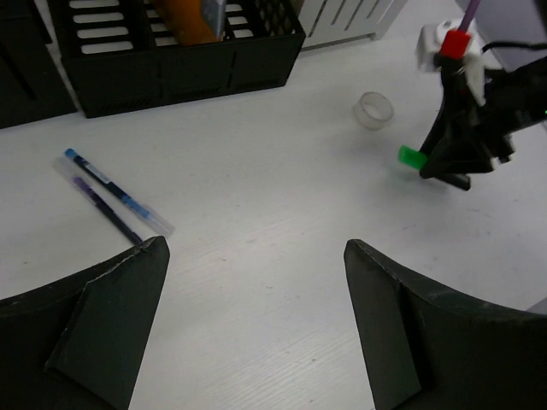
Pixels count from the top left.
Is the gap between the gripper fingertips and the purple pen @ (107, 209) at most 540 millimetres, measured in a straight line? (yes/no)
Yes.

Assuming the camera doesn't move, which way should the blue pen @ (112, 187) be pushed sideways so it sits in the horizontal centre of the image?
right

